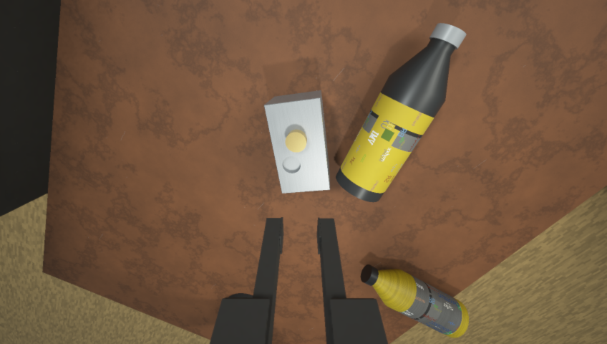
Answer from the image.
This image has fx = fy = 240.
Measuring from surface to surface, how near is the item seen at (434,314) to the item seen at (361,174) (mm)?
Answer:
137
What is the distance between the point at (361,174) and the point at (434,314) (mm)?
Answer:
280
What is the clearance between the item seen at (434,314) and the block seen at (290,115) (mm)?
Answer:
175
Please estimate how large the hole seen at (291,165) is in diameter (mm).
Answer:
22
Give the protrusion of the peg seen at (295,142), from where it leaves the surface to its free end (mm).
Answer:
11
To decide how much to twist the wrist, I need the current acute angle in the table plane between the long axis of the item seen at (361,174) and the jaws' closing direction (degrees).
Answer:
69
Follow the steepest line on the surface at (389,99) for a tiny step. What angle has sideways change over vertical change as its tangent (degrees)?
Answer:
35
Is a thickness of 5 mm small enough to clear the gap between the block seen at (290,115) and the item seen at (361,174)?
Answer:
yes
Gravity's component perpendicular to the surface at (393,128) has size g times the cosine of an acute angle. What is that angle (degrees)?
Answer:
18
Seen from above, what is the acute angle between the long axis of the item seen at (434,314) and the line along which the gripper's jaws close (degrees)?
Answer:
29
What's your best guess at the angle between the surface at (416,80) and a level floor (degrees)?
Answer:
37
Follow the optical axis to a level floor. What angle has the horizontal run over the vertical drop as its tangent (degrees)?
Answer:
26
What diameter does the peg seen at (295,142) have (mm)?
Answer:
23
